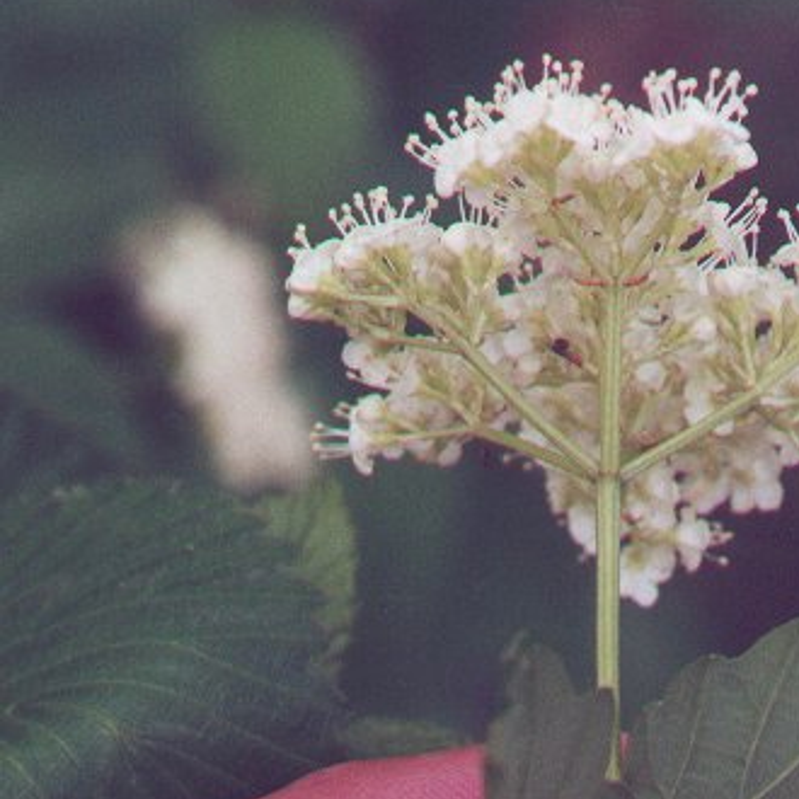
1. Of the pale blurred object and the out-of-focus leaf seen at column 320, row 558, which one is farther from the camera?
the pale blurred object
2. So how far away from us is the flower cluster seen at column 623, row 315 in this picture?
26.6 cm
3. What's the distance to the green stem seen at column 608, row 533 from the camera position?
25.7 cm
